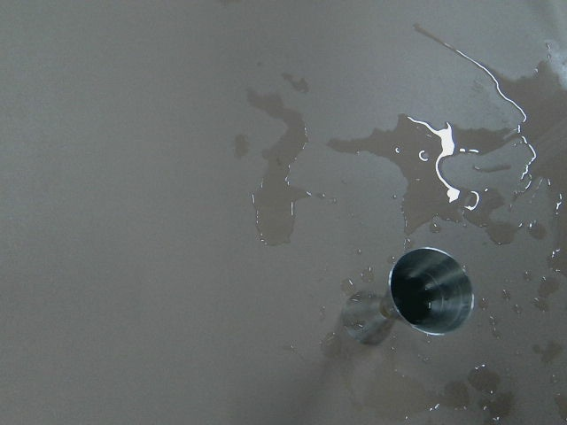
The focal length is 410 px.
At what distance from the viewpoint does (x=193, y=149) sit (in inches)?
14.35

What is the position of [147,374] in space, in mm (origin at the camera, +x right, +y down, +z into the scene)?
(-98, 114, 295)

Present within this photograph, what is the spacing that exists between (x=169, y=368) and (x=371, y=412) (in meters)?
0.151

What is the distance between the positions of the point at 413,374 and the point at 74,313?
0.850 feet

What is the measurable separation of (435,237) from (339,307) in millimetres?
109

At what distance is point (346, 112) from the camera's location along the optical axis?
399 millimetres

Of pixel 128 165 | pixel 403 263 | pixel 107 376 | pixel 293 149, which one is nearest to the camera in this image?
pixel 403 263

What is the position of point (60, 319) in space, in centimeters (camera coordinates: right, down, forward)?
(-16.3, 7.6, 30.1)

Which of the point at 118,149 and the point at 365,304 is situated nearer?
the point at 365,304

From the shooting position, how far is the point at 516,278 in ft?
1.173

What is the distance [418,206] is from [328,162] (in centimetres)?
9.1

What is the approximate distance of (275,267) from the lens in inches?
13.18

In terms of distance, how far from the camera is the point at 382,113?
0.403m

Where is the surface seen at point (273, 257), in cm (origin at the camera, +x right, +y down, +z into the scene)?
(-0.9, 3.5, 33.8)

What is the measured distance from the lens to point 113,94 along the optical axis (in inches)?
14.73

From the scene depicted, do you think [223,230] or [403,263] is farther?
[223,230]

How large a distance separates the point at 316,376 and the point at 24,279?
0.231m

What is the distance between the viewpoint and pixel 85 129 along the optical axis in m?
0.358

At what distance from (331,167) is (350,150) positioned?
0.026 m

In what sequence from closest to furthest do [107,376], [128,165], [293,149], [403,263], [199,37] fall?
1. [403,263]
2. [107,376]
3. [128,165]
4. [293,149]
5. [199,37]

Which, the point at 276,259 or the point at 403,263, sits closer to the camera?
the point at 403,263

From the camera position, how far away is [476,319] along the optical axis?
13.38 inches

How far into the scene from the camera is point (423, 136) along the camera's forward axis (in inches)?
15.70
